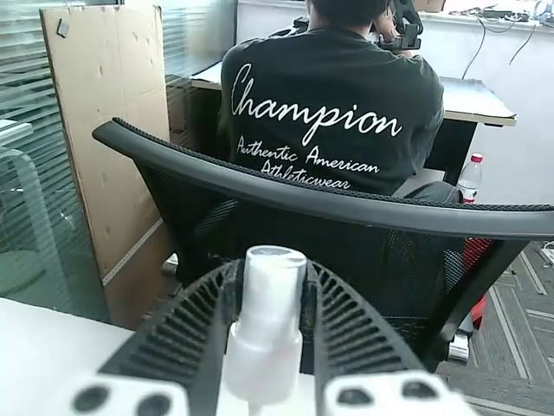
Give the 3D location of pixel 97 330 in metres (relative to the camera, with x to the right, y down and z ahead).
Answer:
(-0.199, 0.129, 0.416)

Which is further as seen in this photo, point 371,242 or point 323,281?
point 371,242

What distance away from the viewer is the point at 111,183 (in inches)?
45.19

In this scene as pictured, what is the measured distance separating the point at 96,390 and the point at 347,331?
0.057 m

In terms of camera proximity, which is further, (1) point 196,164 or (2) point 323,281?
(1) point 196,164

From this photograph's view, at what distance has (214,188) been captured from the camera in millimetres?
349

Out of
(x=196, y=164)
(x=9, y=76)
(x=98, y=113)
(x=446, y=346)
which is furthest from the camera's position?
(x=98, y=113)

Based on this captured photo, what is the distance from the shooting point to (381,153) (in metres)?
0.638

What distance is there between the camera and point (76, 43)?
91.8cm

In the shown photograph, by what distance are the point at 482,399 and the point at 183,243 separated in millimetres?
1045

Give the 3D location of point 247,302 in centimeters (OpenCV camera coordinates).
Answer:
(-1.3, 3.1, 12.9)

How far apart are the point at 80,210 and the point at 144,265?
14.63 inches

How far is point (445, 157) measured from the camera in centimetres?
142.0

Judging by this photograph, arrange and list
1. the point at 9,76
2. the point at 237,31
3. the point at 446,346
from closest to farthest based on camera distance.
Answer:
the point at 446,346 → the point at 9,76 → the point at 237,31

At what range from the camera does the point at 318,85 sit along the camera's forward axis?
24.23 inches

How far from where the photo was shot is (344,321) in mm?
103

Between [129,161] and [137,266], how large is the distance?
36.8 cm

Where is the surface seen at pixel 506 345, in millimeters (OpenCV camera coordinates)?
(750, 463, 1326)

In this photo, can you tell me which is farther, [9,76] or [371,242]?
[9,76]

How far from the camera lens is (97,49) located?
0.986 meters

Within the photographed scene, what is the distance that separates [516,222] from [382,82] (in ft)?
1.144

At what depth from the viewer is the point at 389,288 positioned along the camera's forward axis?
0.501 meters

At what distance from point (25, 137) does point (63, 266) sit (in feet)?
1.234
